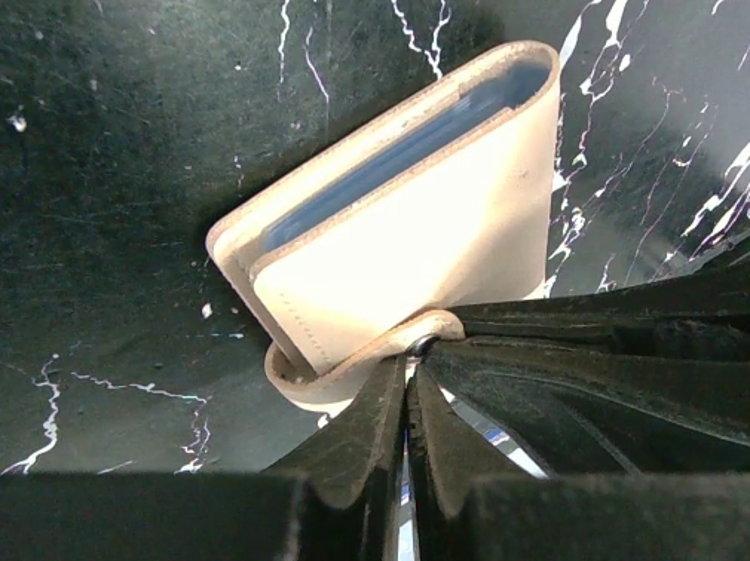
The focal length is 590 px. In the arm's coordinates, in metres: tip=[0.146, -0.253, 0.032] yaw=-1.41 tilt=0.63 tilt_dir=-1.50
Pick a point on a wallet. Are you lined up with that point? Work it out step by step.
Wallet: at (416, 218)
Where the gripper would land if it went straight down: (364, 316)
Offset right in the image ≈ 0.005 m
Offset up in the image ≈ 0.049 m
Image right, in the arm's axes = (cos(yaw), sin(yaw)) = (cos(-1.41), sin(-1.41)) = (0.160, -0.987)
Image up, in the arm's axes = (-sin(yaw), cos(yaw)) = (0.987, 0.160)
Move = offset right · image right + offset up · image up = 0.005 · (0.160, -0.987) + 0.049 · (0.987, 0.160) = (0.049, 0.003) m
Target = tip + move = (0.146, -0.253) + (0.049, 0.003) = (0.195, -0.250) m
Length of the move = √(0.049² + 0.003²) = 0.049 m
Lined up (within 0.02 m)? 0.049 ≥ 0.02, so no
